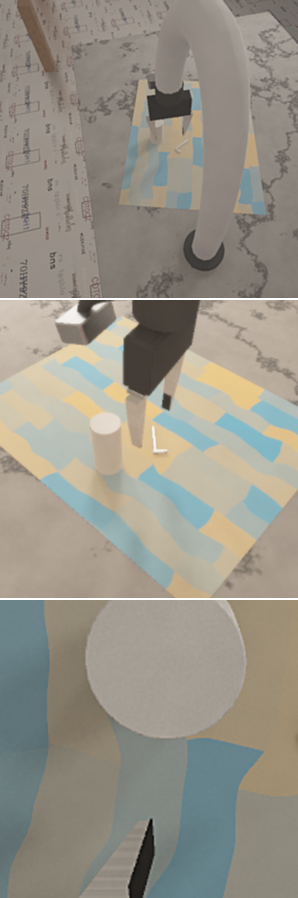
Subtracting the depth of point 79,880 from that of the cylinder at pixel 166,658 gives -12.0 cm.
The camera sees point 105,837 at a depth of 22.0 cm.
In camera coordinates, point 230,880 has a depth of 21.9 cm.
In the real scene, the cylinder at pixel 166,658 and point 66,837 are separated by 13.3 cm, point to point.
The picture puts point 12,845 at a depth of 22.8 cm.
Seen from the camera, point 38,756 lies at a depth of 21.1 cm.
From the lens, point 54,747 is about 20.9 cm away.
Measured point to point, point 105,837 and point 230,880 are 5.9 cm apart.
